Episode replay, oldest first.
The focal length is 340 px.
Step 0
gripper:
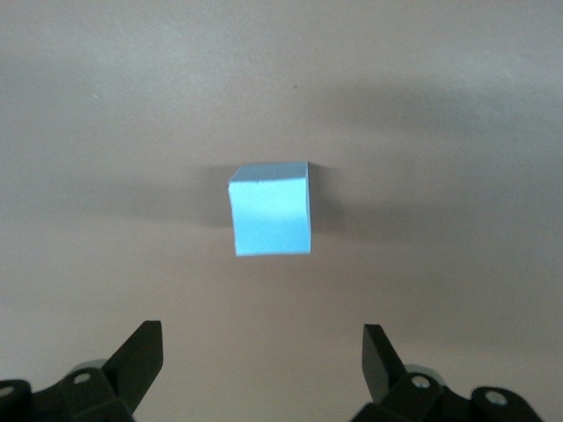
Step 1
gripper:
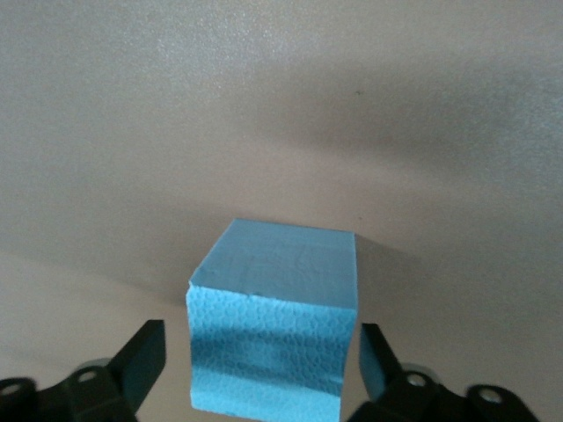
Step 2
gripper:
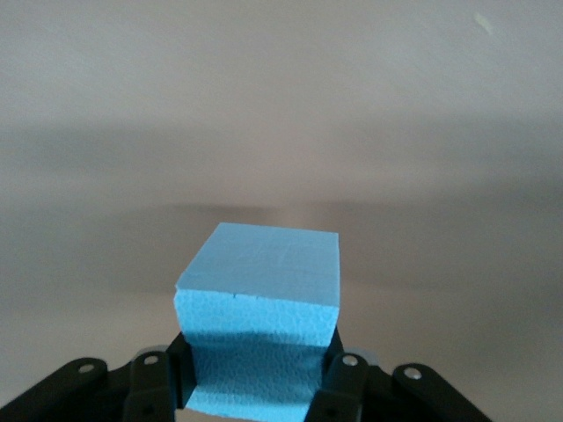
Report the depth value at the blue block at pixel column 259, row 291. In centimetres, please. Approx. 12.2 cm
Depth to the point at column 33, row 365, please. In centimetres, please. Approx. 28.3 cm
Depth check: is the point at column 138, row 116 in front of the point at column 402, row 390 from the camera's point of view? No
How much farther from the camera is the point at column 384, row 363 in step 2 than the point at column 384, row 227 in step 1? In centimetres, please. 12.1 cm
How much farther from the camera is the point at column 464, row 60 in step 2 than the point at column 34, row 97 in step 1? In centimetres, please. 4.9 cm
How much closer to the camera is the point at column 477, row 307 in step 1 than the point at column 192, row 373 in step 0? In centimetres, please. 22.9 cm
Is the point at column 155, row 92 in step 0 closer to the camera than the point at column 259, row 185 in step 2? No
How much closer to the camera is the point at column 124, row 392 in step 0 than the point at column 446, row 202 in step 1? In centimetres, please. 2.6 cm
